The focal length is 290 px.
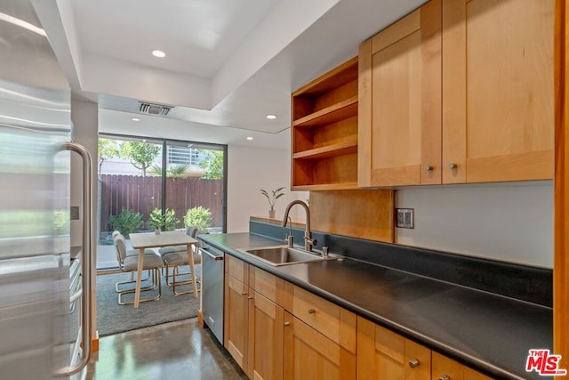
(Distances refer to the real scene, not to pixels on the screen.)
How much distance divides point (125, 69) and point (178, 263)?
7.97 feet

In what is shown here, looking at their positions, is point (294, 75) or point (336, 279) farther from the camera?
point (294, 75)

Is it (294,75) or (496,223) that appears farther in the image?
(294,75)

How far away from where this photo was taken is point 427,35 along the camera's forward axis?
4.16 ft

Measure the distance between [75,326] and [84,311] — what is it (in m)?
0.85

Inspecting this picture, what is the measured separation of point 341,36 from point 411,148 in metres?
0.73

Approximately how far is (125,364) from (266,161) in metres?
4.55

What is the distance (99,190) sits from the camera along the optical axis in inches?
187

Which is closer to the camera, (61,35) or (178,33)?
(61,35)

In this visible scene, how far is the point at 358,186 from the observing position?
5.41ft

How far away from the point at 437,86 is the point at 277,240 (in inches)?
77.7

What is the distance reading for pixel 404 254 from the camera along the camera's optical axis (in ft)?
5.37

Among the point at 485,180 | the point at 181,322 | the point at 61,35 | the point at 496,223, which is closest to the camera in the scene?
the point at 485,180

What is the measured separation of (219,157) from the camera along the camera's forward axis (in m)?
5.83

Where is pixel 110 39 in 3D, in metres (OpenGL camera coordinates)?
(-1.33, 1.15, -2.22)

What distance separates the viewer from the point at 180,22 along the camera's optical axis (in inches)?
78.9

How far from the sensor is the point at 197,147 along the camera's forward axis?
560cm

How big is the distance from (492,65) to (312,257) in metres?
1.55

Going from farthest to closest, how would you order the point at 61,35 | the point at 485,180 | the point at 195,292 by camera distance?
the point at 195,292 > the point at 61,35 > the point at 485,180

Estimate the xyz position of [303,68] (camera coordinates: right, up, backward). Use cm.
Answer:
(13, 81, -195)

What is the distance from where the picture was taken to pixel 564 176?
533 mm

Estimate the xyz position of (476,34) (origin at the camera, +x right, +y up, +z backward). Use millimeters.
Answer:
(719, 581, -1089)

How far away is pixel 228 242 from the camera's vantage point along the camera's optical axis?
267 cm
